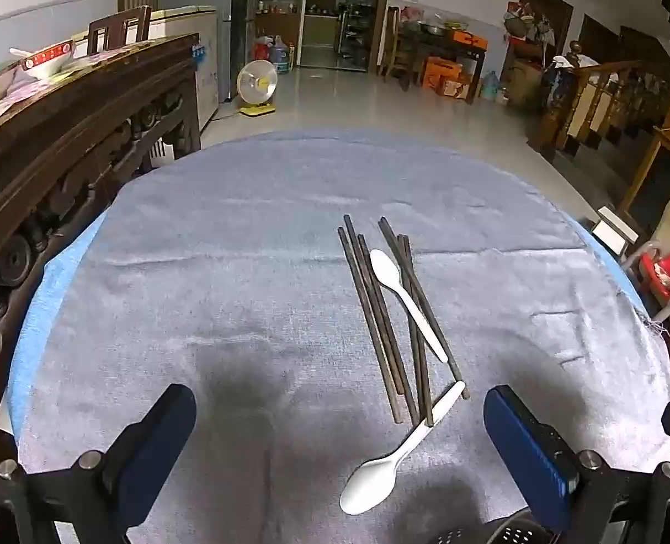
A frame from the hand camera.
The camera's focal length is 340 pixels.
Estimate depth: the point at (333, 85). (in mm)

3369 millimetres

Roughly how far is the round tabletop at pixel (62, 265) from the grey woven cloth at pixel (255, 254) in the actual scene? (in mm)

297 millimetres

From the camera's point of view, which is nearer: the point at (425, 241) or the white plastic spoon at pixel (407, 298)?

the white plastic spoon at pixel (407, 298)

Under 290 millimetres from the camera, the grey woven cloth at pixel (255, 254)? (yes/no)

no

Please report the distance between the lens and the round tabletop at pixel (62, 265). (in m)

0.374 metres

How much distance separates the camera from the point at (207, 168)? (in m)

0.585 metres

